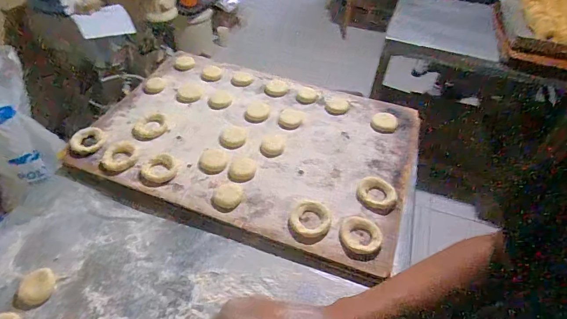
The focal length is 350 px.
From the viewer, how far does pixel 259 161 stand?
660 millimetres

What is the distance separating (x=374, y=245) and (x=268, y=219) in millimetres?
173

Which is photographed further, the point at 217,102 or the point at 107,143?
the point at 217,102

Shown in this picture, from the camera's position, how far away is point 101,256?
0.541m

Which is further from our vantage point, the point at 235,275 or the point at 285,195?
the point at 285,195

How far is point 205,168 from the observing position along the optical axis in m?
0.636

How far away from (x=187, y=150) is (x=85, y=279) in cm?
26.7

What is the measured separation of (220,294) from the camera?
50.5 cm

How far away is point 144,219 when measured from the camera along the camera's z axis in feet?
1.905

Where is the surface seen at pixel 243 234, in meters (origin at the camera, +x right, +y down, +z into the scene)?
(-0.065, 0.122, 0.563)

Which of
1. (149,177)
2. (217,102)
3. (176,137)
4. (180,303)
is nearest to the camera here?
(180,303)

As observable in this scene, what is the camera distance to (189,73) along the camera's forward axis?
0.843 m

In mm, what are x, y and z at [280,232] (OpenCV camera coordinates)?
(-5, 118, 562)

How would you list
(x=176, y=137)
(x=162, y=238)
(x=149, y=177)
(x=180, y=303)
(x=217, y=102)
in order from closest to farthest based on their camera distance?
(x=180, y=303) < (x=162, y=238) < (x=149, y=177) < (x=176, y=137) < (x=217, y=102)

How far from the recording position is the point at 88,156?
645 mm

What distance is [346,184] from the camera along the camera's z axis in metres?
0.637

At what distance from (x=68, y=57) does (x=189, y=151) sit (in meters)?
0.328

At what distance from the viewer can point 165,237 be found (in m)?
0.561

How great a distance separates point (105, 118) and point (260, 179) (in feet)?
1.188

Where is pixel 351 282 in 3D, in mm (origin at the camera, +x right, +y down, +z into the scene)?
(102, 183, 517)

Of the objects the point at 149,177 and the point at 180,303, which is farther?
the point at 149,177

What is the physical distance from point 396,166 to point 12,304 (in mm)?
654

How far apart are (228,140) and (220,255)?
236mm
